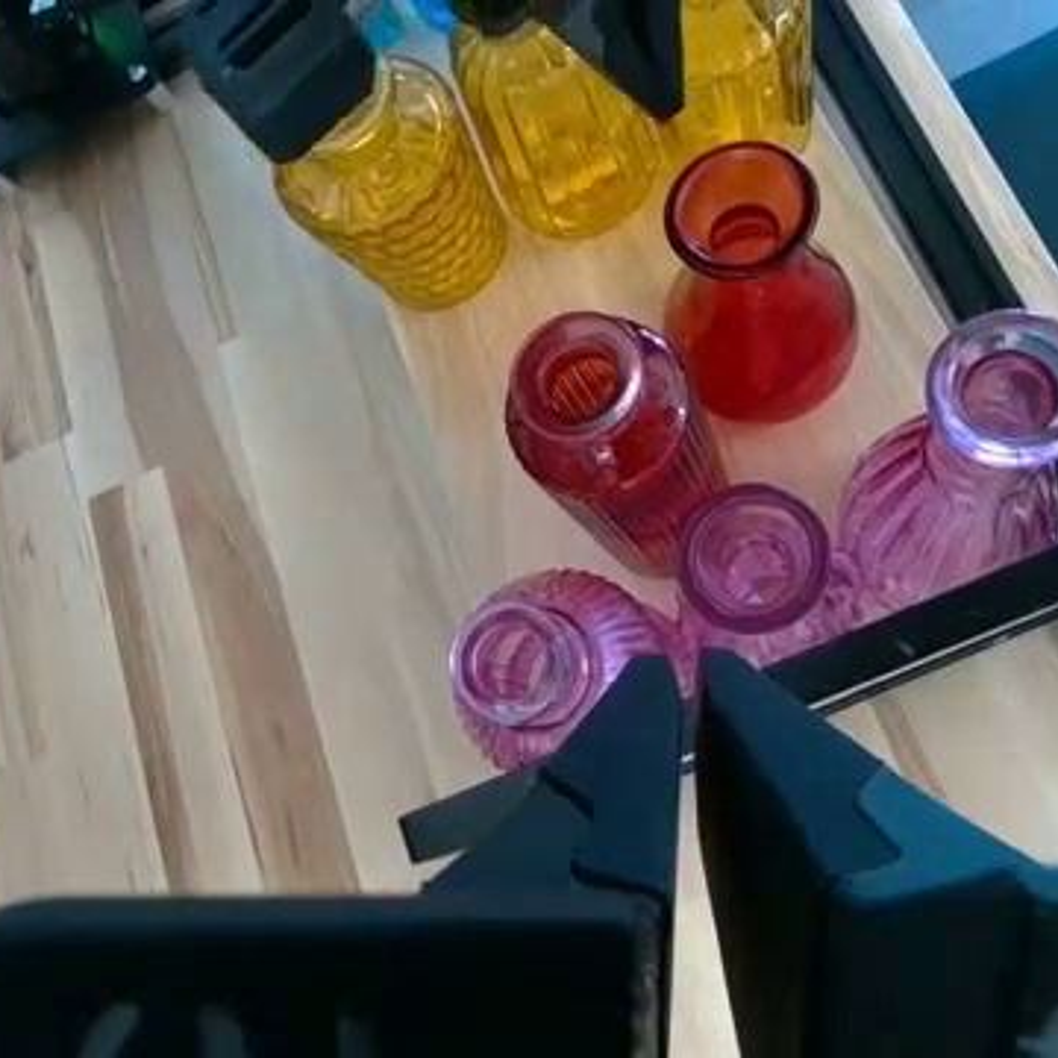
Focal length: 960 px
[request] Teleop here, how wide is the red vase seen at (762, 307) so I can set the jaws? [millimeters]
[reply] It measures about 57 millimeters.
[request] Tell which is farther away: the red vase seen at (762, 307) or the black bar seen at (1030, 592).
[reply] It's the red vase.
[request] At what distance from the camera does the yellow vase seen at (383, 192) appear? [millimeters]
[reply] Approximately 325 millimeters.
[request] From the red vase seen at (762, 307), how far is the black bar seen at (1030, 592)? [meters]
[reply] Looks like 0.128 meters.
